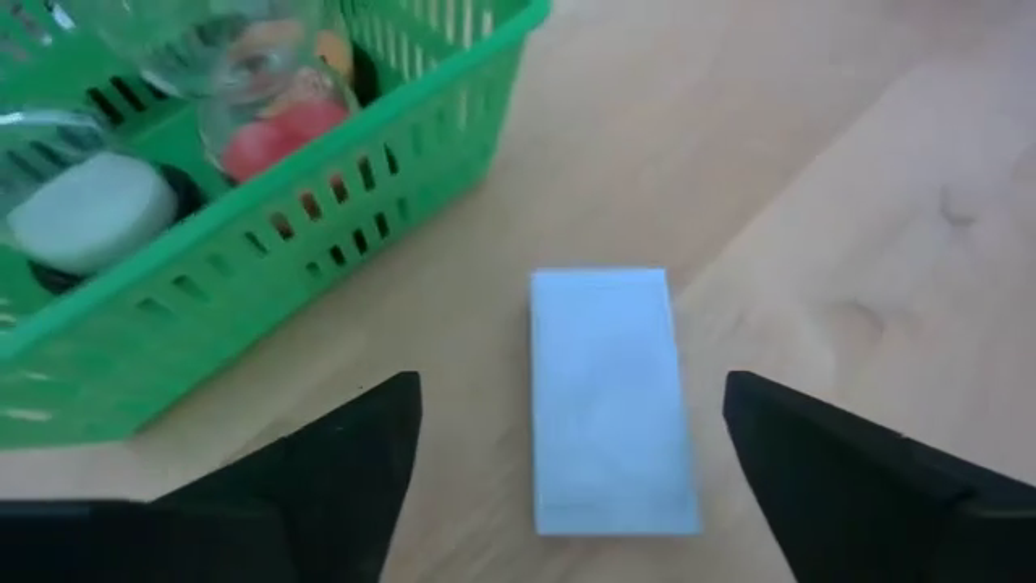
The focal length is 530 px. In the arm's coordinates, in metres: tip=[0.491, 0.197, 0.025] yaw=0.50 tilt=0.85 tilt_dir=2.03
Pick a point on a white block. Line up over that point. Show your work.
White block: pixel (612, 397)
Going straight down, the gripper lands at: (568, 394)
Offset right in the picture: about 0.009 m
Offset up in the picture: about 0.000 m
Picture right, in the arm's axes = (cos(yaw), sin(yaw)) = (cos(0.50), sin(0.50)) = (0.878, 0.479)
Picture up, in the arm's axes = (-sin(yaw), cos(yaw)) = (-0.479, 0.878)
Move = offset right * picture right + offset up * picture up = 0.009 * (0.878, 0.479) + 0.000 * (-0.479, 0.878) = (0.008, 0.004) m
Target = tip + move = (0.491, 0.197) + (0.008, 0.004) = (0.499, 0.201) m
Distance to move = sqrt(0.008^2 + 0.004^2) = 0.009 m
Lined up already (within 0.02 m)? 0.009 < 0.02, so yes
